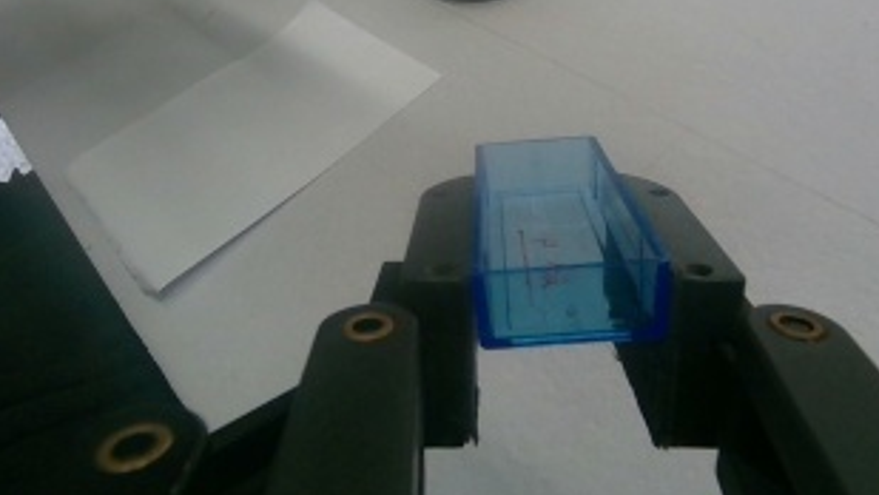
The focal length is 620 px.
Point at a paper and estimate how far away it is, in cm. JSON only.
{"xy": [248, 137], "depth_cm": 28.1}
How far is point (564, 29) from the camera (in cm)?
29.2
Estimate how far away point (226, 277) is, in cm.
23.4
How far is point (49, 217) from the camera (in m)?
0.28
